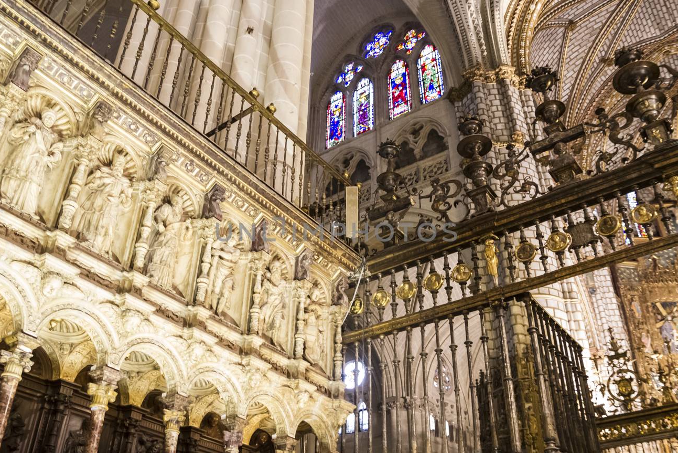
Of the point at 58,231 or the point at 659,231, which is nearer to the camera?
the point at 58,231

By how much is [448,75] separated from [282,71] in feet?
29.6

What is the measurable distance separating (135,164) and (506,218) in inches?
140

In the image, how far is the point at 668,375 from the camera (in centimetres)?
1040

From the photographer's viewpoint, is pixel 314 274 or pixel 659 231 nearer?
pixel 314 274

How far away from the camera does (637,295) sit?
2082 cm

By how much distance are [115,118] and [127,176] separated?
1.55ft

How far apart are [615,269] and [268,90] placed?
58.5 ft

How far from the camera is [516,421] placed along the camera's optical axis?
5019mm

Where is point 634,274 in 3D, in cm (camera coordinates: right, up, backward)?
(1060, -171, -2157)

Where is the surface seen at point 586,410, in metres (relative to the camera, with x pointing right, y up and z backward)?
(2.83, -2.10, -6.86)

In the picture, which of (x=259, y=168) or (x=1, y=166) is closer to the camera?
(x=1, y=166)

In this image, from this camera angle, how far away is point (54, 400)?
4710 millimetres

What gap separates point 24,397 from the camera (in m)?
4.58

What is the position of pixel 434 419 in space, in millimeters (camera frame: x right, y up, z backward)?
(2463, -4957, -15376)

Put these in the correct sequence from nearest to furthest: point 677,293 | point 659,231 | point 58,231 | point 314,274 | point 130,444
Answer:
point 58,231, point 130,444, point 314,274, point 677,293, point 659,231

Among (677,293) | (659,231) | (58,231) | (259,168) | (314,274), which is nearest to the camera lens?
(58,231)

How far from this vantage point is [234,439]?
15.8 feet

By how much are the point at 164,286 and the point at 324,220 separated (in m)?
6.09

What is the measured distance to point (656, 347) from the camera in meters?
19.5

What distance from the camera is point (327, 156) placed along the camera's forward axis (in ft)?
61.3

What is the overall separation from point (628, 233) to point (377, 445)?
33.8 feet

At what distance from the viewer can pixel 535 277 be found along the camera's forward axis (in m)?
5.52
